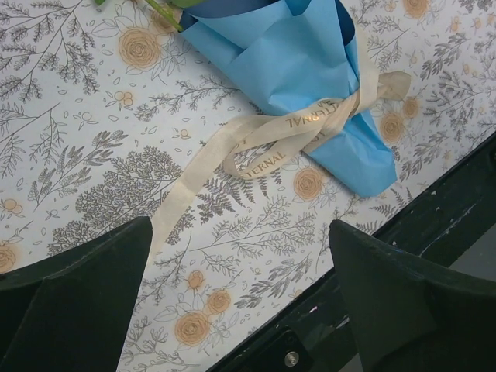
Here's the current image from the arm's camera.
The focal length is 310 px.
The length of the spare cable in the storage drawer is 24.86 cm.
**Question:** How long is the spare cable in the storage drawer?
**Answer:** The spare cable is 24.86 cm long.

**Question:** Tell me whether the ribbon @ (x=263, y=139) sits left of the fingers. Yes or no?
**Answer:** No

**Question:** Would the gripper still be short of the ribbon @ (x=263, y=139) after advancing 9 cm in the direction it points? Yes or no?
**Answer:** Yes

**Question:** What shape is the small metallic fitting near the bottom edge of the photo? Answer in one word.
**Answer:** Round

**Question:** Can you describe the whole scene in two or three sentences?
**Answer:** A bundle wrapped in blue and tied with a cream ribbon lies on a white surface printed with flowers and leaves. Some green leaves show at the top edge of the photo. Two dark gripper fingers reach in from the lower part of the view, and a dark area runs along the lower right.

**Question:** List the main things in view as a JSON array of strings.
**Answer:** ["blue wrapping", "cream ribbon", "green leaves", "patterned white surface", "dark gripper fingers"]

